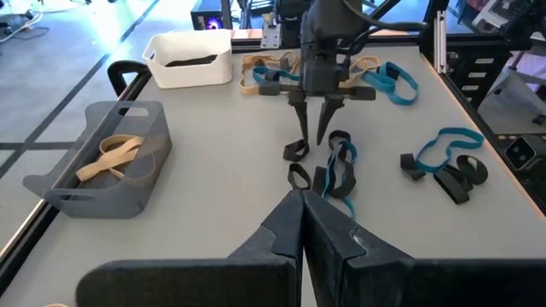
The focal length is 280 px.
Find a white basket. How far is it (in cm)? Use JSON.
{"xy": [177, 46], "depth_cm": 72.0}
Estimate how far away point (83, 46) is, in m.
2.899
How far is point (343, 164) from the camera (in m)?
0.456
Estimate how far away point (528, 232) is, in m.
0.364
